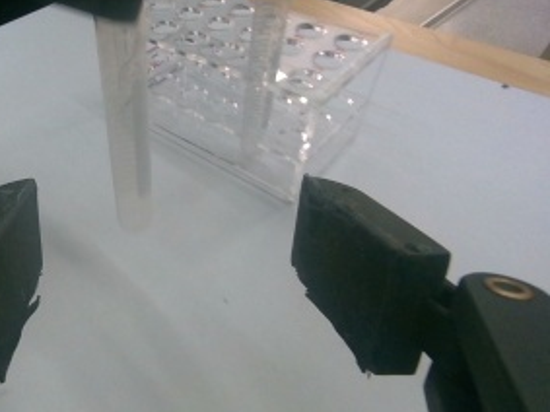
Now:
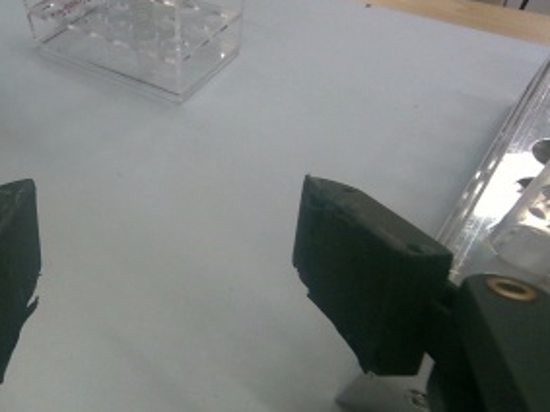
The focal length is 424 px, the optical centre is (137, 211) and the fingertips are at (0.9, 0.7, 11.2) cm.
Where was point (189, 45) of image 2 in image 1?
[314, 144]
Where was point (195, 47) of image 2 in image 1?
[319, 144]
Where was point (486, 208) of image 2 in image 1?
out of view
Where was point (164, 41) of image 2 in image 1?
[283, 138]
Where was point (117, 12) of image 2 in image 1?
[229, 96]
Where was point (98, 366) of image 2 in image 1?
out of view
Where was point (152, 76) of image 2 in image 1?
[257, 166]
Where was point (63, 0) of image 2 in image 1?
[160, 71]
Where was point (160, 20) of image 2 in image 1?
[285, 116]
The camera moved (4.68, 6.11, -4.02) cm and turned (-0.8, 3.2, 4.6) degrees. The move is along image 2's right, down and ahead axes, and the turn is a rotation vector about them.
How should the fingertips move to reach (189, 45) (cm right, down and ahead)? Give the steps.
In image 1: (314, 144)
Lens distortion: small
With the camera's turn undone = (314, 144) rotated by (0.8, -3.2, -4.6) degrees = (281, 127)
Shift in x = 281 - 189 = 92 px
Pixels from centre = 281 - 137 = 144 px
Depth = (focal length * move right - pixels from centre * move ahead) / shift = (424 * 4.68 - 144 * (-4.02)) / 92 = (1984.32 - (-578.88)) / 92 = 2563.2 / 92 = 27.9 cm
Right of the camera = (x - centre x) * depth / focal length = (189 - 137) * 27.9 / 424 = 3.4 cm
Down from the camera = (y - centre y) * depth / focal length = (45 - 211) * 27.9 / 424 = -10.9 cm
From the fingertips = (right, down, depth) - fingertips = (3.4, -10.9, 27.9) - (0.9, 0.7, 11.2) = (2.5, -11.6, 16.7) cm
Between the fingers? no
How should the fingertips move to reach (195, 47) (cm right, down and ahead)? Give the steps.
In image 1: (319, 144)
Lens distortion: small
With the camera's turn undone = (319, 144) rotated by (0.8, -3.2, -4.6) degrees = (286, 126)
Shift in x = 286 - 195 = 91 px
Pixels from centre = 286 - 137 = 149 px
Depth = (focal length * move right - pixels from centre * move ahead) / shift = (424 * 4.68 - 149 * (-4.02)) / 91 = (1984.32 - (-598.98)) / 91 = 2583.3 / 91 = 28.4 cm
Right of the camera = (x - centre x) * depth / focal length = (195 - 137) * 28.4 / 424 = 3.9 cm
Down from the camera = (y - centre y) * depth / focal length = (47 - 211) * 28.4 / 424 = -11.0 cm
From the fingertips = (right, down, depth) - fingertips = (3.9, -11.0, 28.4) - (0.9, 0.7, 11.2) = (3.0, -11.7, 17.2) cm
Between the fingers? no
